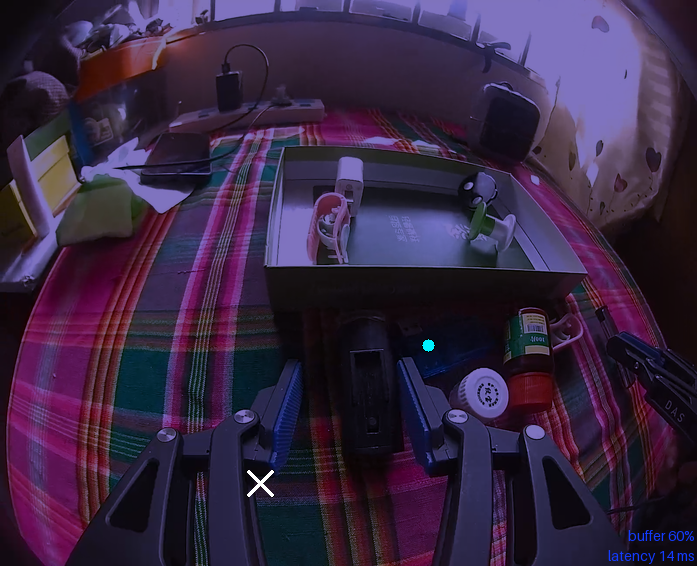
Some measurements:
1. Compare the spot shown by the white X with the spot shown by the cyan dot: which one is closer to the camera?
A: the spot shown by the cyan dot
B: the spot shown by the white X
B: the spot shown by the white X
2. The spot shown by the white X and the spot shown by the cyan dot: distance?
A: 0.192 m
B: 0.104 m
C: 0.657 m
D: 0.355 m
B: 0.104 m
